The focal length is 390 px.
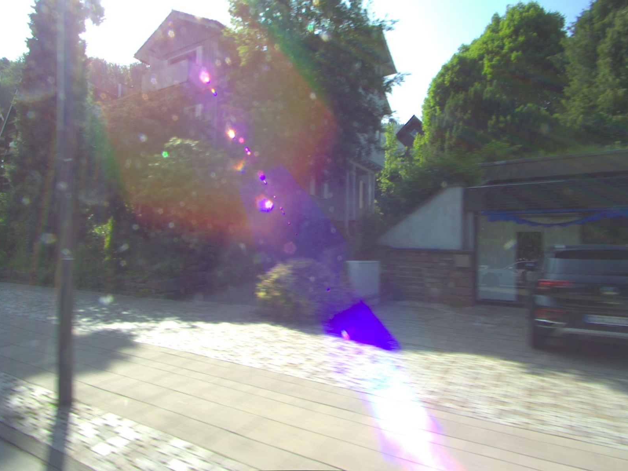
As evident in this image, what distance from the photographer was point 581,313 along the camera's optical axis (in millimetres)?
5187

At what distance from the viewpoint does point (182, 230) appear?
37.3ft

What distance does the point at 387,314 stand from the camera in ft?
28.7

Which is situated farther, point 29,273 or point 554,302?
point 29,273

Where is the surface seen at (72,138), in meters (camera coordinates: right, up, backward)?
(-2.35, 0.91, -3.67)

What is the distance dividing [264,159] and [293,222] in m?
3.37

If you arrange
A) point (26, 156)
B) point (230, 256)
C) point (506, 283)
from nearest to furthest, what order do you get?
point (506, 283) < point (230, 256) < point (26, 156)

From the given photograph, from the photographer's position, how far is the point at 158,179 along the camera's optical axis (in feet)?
38.3

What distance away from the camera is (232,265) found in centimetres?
1187

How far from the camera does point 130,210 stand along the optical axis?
55.0ft

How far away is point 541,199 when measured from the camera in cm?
980

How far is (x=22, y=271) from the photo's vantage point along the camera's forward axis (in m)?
14.3

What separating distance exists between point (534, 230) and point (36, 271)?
16.7m

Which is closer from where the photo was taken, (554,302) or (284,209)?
(554,302)

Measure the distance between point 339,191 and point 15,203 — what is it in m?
17.1

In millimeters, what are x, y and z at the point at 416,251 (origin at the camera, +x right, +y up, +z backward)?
(2830, -435, -10810)

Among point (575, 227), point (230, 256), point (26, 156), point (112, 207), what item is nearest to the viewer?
point (575, 227)

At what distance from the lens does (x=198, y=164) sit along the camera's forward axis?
12.0 meters

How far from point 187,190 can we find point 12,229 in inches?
441

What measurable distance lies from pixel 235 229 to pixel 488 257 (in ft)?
25.4

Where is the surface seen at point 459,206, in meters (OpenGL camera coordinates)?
(3.95, 0.75, -10.67)

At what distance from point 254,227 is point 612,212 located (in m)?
9.45

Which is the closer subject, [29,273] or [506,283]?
[506,283]
